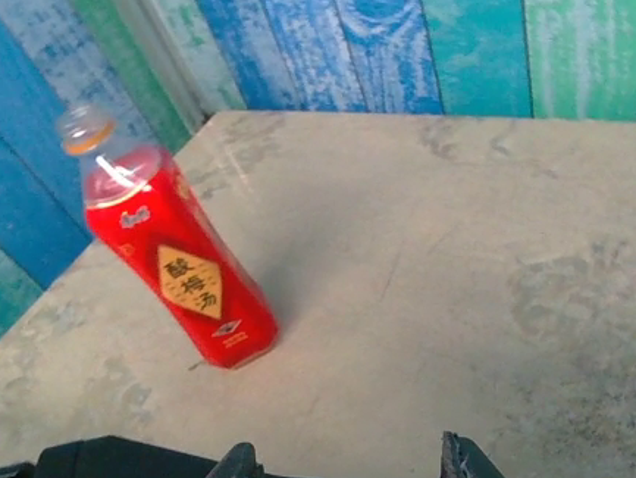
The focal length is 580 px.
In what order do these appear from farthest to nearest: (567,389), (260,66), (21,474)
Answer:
(260,66) > (567,389) > (21,474)

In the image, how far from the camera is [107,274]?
1.990 feet

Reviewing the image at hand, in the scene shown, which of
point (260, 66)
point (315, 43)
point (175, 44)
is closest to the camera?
point (315, 43)

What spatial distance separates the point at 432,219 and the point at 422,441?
0.662 ft

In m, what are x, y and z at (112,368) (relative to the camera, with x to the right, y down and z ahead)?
(-0.178, 0.113, 0.501)

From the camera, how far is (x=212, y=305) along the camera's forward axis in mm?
403

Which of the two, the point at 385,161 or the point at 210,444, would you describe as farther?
the point at 385,161

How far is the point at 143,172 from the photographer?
344 mm

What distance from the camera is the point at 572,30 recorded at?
1.584ft

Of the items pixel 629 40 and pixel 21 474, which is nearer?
pixel 21 474

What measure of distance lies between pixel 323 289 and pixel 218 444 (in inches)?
5.84

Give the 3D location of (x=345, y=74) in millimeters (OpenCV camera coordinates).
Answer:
(31, -182, 652)

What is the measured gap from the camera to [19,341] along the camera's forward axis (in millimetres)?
578

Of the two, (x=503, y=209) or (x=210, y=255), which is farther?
(x=503, y=209)

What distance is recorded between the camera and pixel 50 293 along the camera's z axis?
2.028 feet

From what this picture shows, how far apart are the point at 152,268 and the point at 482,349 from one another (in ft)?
0.73

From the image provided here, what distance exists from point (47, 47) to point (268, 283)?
390 mm

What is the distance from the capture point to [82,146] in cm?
33.0

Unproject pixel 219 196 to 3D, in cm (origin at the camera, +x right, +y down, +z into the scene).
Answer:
(-10.6, -4.5, 63.4)

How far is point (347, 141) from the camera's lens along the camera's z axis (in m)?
0.62

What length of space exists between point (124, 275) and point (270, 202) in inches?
6.58

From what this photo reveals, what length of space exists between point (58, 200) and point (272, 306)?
35.5 centimetres

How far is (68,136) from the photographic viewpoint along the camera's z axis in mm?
329
